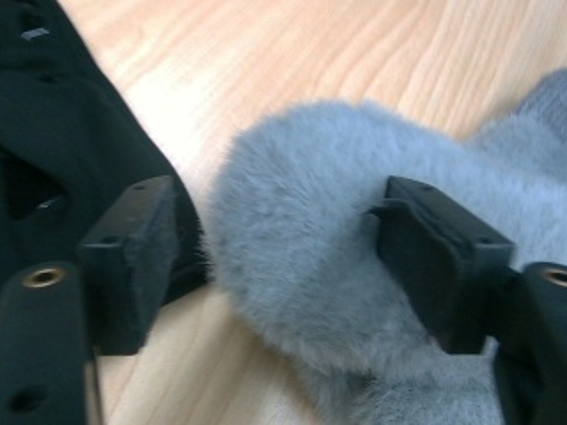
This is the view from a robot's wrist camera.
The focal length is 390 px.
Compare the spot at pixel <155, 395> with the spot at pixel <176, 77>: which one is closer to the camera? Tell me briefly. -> Looks like the spot at pixel <155, 395>.
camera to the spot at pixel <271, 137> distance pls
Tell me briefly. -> About 110 mm from the camera.
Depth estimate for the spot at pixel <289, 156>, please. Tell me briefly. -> It's 107 mm away.
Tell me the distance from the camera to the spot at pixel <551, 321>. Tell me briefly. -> Somewhere near 62 mm.
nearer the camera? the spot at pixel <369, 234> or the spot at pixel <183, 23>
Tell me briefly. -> The closer one is the spot at pixel <369, 234>.
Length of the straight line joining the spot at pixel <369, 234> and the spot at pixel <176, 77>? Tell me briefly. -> I get 141 mm.
